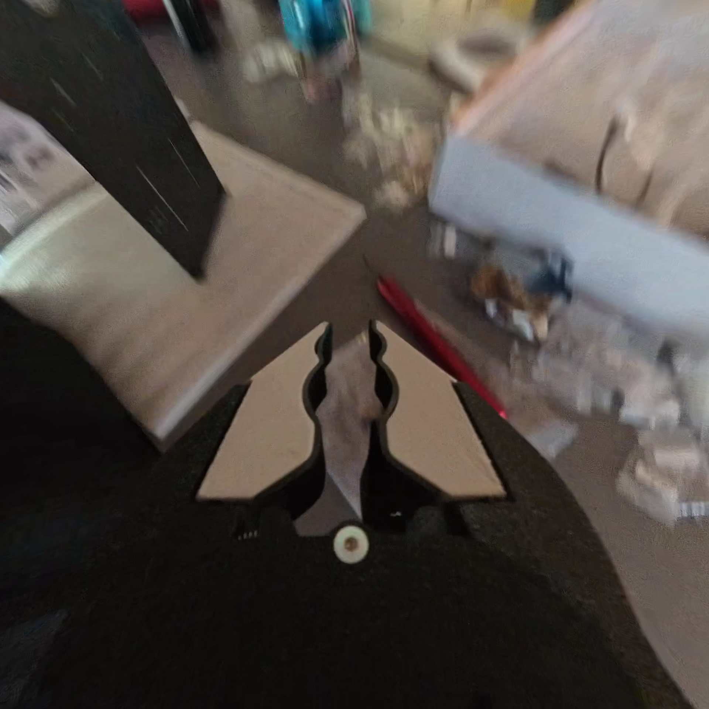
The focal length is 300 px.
how far between the spot at pixel (280, 610) and the spot at pixel (147, 242)
(in cm) Use a full sentence.
The 3D distance between the spot at pixel (280, 610) and the spot at pixel (147, 242) comes to 40.5cm.
distance from camera to the spot at pixel (395, 174) (cm)? Use a full sentence.
The photo places the spot at pixel (395, 174) at a depth of 35.7cm.
Who's farther from the camera here, the spot at pixel (147, 242) or the spot at pixel (655, 149)? Use a full sentence.
Between the spot at pixel (655, 149) and the spot at pixel (147, 242), the one that lies farther from the camera is the spot at pixel (147, 242).
distance from camera to the spot at pixel (436, 369) (cm)? Use a full sentence.
From where the picture was taken, the spot at pixel (436, 369) is about 10.1cm away.
Can you tell if the spot at pixel (280, 610) is closer to the camera than the spot at pixel (543, 246)? Reply YES or NO.
YES.
